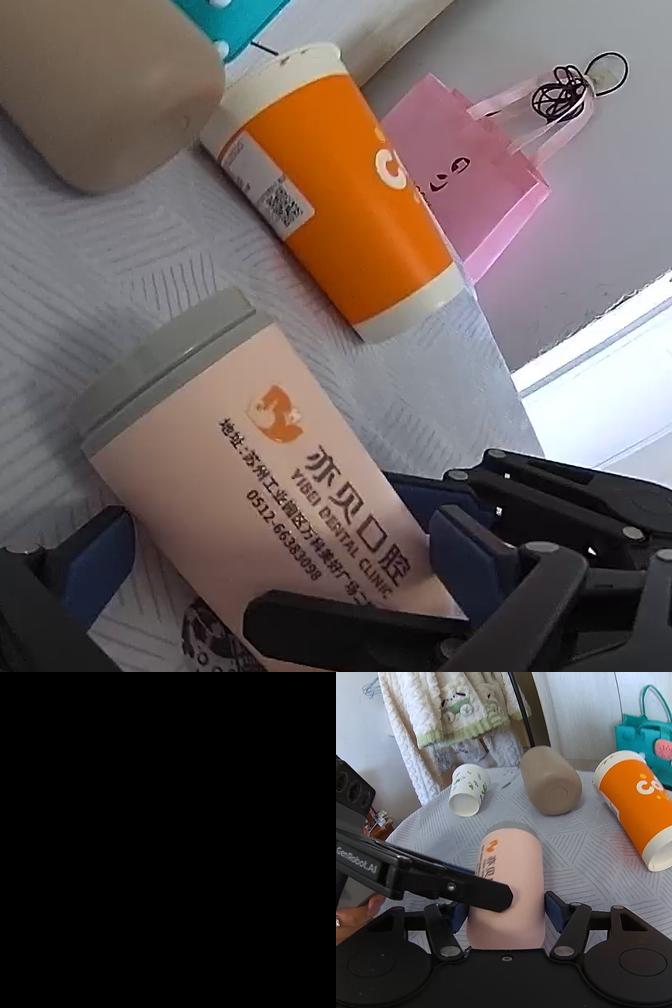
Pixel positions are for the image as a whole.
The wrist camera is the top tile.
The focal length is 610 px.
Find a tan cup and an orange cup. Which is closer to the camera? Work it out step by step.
Tan cup: at (81, 51), depth ~ 17.4 cm
Orange cup: at (342, 197), depth ~ 26.1 cm
Depths: 17.4 < 26.1
Closer to the camera: tan cup
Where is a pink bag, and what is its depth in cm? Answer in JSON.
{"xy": [472, 164], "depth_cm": 86.9}
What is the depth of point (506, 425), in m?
0.39
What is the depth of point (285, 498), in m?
0.14
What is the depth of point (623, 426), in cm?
130.2
